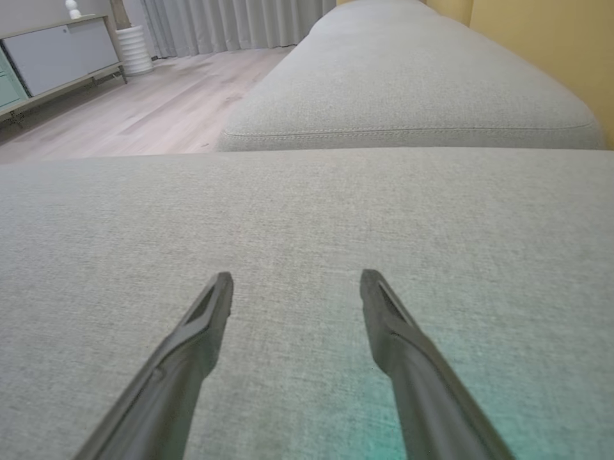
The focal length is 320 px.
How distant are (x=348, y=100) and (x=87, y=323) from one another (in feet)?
1.434

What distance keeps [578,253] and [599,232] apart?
0.028 metres

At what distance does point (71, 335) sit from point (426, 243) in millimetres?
175

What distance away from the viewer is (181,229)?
0.191 metres

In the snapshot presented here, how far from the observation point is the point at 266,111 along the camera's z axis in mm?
490

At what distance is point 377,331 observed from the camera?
8.4 cm

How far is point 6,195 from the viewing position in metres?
0.271

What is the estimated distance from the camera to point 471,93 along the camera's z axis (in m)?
0.448

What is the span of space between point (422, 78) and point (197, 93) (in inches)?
76.73

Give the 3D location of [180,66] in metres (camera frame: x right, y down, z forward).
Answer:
(-1.189, -1.539, 3.001)

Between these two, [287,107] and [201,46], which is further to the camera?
[201,46]

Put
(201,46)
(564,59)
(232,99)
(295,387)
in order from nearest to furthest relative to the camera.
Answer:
(295,387), (564,59), (232,99), (201,46)

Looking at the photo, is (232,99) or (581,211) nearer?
(581,211)

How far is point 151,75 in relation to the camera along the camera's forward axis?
278.3 cm

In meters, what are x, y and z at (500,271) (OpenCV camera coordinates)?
(0.089, 0.019, 0.148)

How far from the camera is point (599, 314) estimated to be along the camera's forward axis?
0.126 m

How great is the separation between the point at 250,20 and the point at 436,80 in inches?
131.96

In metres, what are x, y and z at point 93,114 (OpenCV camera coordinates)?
(-1.358, -0.735, 1.966)

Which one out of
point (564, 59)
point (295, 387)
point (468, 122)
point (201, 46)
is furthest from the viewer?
point (201, 46)

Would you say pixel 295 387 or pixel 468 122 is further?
pixel 468 122

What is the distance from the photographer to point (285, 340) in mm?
123

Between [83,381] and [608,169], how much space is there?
34.6 centimetres

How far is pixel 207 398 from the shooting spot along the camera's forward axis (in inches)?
4.19
